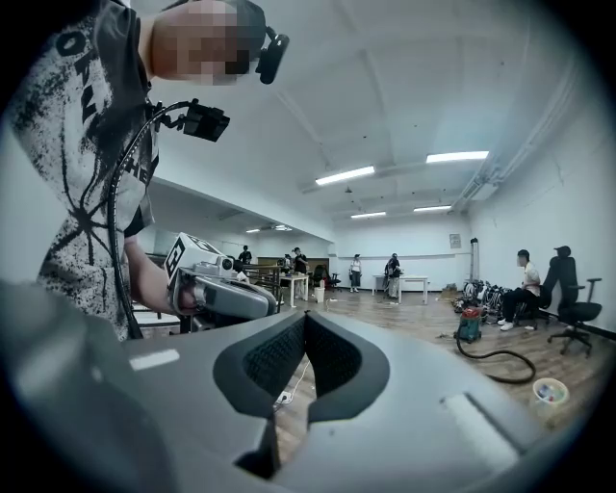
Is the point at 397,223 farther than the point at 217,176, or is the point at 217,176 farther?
the point at 397,223

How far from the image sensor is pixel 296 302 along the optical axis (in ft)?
13.073

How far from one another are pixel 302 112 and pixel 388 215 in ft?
15.823

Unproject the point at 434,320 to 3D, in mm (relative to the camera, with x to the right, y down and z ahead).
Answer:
(2537, 1568, 2166)

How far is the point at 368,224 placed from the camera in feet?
19.430

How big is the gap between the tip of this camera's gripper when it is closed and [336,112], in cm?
322.7

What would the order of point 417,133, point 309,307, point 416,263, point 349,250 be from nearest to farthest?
1. point 417,133
2. point 309,307
3. point 416,263
4. point 349,250

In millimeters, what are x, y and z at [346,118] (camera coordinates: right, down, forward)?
(739, -2357, 2239)

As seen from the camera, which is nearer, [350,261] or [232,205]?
[232,205]

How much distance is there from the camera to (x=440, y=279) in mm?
4244

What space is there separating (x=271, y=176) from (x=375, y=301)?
15.630 feet

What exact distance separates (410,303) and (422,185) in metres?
3.594

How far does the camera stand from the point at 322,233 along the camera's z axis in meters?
5.691

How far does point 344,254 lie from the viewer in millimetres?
6296

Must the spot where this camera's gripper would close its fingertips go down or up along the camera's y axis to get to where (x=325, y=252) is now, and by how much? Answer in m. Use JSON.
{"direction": "down", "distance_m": 0.408}

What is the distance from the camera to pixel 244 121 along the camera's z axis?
2246 mm

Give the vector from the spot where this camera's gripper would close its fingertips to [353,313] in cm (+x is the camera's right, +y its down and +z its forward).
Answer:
(108.4, 163.6, 306.2)

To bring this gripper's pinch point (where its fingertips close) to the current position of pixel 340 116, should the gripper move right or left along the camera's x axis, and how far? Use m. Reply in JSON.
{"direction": "right", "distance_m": 0.611}

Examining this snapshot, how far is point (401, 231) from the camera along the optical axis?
17.135ft

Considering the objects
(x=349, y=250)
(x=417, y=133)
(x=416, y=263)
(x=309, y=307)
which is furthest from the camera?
(x=349, y=250)

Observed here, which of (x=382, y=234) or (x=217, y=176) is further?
(x=382, y=234)

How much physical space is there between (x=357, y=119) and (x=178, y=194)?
5.906 m

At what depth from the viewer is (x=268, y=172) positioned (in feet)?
11.808

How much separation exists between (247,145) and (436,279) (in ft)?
23.974

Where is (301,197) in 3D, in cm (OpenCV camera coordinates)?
(-21.9, -148.8, 475.1)

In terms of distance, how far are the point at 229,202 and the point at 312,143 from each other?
7.271 ft

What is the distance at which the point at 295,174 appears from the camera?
13.147 ft
